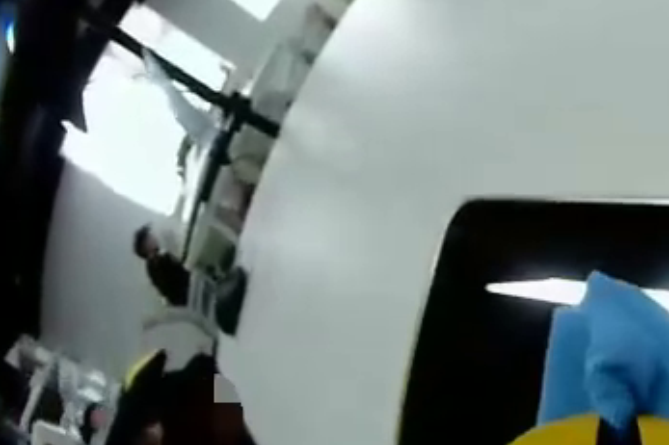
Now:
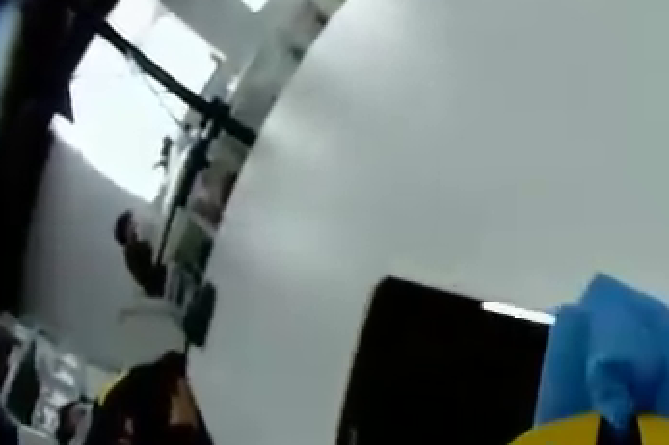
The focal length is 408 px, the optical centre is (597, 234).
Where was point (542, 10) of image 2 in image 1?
out of view
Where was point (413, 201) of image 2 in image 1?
[474, 145]
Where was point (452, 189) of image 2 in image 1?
[519, 126]
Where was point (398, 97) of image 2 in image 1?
[438, 60]
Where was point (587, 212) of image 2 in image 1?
out of view
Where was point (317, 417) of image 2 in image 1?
[373, 391]
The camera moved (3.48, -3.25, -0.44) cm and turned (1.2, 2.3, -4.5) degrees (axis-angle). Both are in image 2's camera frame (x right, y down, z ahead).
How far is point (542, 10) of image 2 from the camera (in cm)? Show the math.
In image 1: out of view, so can't triangulate
Depth ≈ 25.8 cm
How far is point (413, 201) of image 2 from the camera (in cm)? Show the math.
In image 1: (474, 145)
Lens distortion: too large to triangulate
Depth ≈ 22.7 cm
